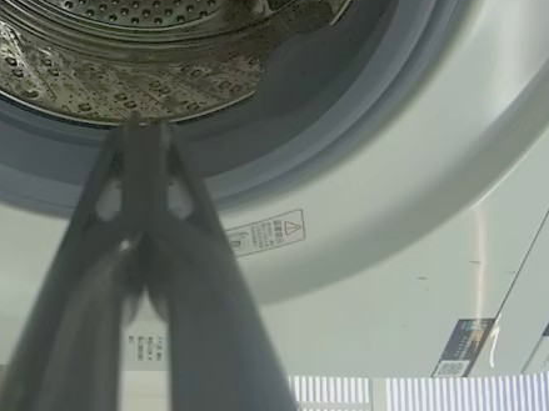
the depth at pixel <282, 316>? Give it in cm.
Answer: Around 42 centimeters
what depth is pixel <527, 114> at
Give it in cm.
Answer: Around 35 centimeters
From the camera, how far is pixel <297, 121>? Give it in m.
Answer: Around 0.36 meters
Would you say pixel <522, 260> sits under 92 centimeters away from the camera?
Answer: Yes
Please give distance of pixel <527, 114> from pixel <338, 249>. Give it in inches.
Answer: Around 5 inches
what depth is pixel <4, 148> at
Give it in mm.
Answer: Around 356 millimeters
